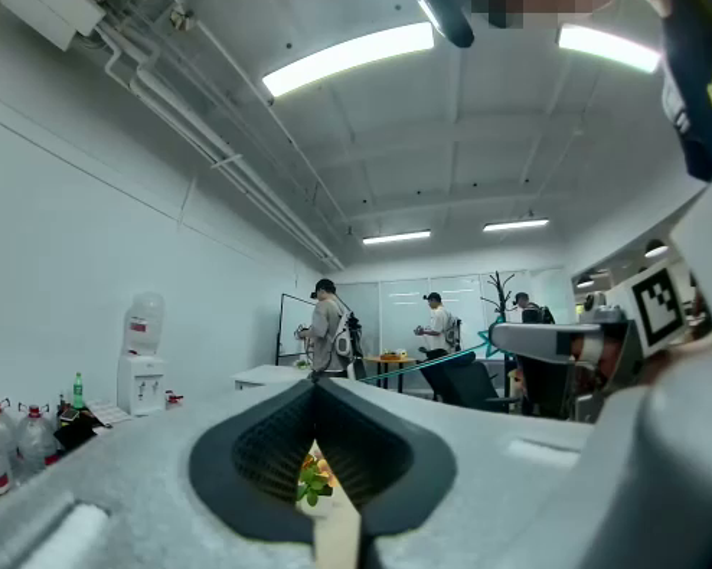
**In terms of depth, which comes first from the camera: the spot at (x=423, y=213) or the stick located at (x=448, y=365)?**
the stick located at (x=448, y=365)

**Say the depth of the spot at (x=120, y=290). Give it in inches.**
42.6 in

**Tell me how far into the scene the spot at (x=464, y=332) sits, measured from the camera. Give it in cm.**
442.2 cm

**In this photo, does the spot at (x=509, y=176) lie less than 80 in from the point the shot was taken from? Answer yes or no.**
no

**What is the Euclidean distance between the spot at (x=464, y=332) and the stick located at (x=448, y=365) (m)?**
3.060 m

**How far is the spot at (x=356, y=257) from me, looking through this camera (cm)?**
531.5 cm

